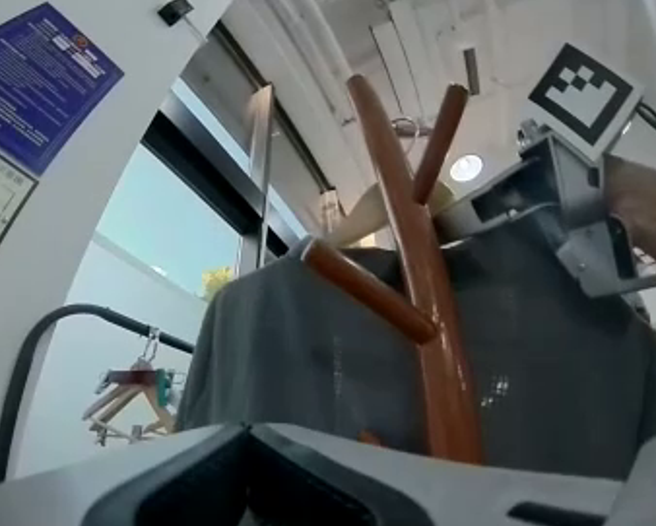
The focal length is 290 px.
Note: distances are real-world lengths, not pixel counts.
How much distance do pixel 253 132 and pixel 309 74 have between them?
1.260 meters

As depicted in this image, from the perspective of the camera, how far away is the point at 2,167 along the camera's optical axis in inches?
11.26

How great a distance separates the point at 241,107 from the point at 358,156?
188.3 centimetres

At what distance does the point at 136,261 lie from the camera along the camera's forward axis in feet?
3.002

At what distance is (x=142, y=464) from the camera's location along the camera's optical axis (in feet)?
0.189

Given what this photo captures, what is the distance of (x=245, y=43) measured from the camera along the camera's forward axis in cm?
242.1

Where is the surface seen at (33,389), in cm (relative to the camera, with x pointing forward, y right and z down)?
(27.7, -43.6, 19.5)

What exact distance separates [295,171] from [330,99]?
0.972m

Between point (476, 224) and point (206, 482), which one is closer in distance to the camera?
point (206, 482)

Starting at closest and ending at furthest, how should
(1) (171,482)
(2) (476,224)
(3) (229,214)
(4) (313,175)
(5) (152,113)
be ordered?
(1) (171,482) → (2) (476,224) → (5) (152,113) → (3) (229,214) → (4) (313,175)

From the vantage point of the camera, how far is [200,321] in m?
1.166

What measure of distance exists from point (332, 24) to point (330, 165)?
5.708 feet

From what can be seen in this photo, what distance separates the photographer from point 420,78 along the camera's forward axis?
362.3 centimetres

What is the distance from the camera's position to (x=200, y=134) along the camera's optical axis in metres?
1.317

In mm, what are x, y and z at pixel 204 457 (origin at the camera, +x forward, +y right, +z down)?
(69, -33, 56)

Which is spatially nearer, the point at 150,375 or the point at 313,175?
the point at 150,375

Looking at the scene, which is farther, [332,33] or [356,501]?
[332,33]

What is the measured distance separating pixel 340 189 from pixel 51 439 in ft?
13.851

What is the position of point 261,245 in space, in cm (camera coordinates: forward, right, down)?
(164.2, -37.6, -10.3)

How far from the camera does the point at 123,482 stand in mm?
48

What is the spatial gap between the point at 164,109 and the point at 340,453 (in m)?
1.435

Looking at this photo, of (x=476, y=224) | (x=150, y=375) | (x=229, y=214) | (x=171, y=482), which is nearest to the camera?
(x=171, y=482)

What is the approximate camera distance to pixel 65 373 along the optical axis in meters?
0.509
